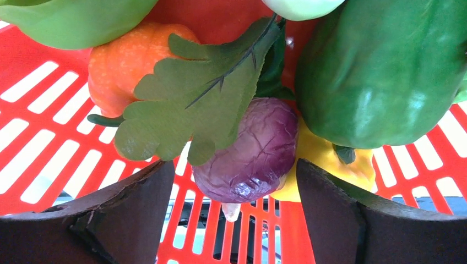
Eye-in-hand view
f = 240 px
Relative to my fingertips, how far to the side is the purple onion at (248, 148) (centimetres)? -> 0.9 centimetres to the right
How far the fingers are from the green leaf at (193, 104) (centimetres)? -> 5.4 centimetres
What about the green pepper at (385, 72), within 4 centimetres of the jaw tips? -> No
